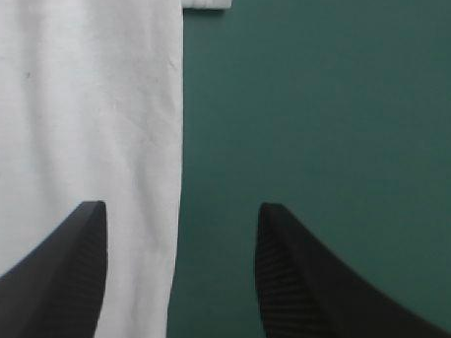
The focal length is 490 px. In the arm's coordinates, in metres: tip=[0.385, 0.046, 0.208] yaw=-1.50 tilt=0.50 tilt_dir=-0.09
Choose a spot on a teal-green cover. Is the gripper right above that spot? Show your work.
Teal-green cover: pixel (355, 93)
Where the gripper would land: (157, 204)
Gap right in the picture ≈ 0.106 m
Gap up in the picture ≈ 0.061 m
Picture right, in the arm's axes = (cos(yaw), sin(yaw)) = (cos(-1.50), sin(-1.50)) = (0.071, -0.997)
Picture up, in the arm's axes = (-sin(yaw), cos(yaw)) = (0.997, 0.071)
Move = gap right × picture right + gap up × picture up = 0.106 × (0.071, -0.997) + 0.061 × (0.997, 0.071) = (0.068, -0.101) m
Goal = tip + move = (0.385, 0.046) + (0.068, -0.101) = (0.453, -0.055) m
Distance to move = √(0.068² + (-0.101)²) = 0.122 m
Lined up (within 0.02 m)? 0.122 ≥ 0.02, so no
